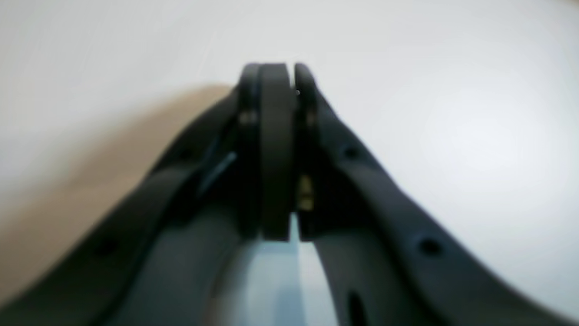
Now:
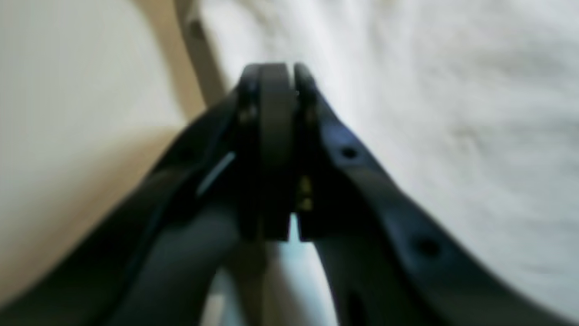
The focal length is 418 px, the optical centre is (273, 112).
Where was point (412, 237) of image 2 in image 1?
on the gripper
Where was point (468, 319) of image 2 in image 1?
on the gripper
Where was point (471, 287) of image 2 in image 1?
on the gripper
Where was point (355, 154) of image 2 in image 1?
on the gripper
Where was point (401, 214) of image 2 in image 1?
on the gripper
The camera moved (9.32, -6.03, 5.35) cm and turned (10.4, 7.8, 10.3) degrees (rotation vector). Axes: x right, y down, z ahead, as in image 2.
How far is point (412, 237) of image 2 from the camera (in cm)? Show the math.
Same point in image 1: it moves with the camera, so can't triangulate
Estimated depth ≈ 6.5 cm
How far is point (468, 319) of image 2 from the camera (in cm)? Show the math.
Same point in image 1: it moves with the camera, so can't triangulate
Estimated depth ≈ 5.2 cm
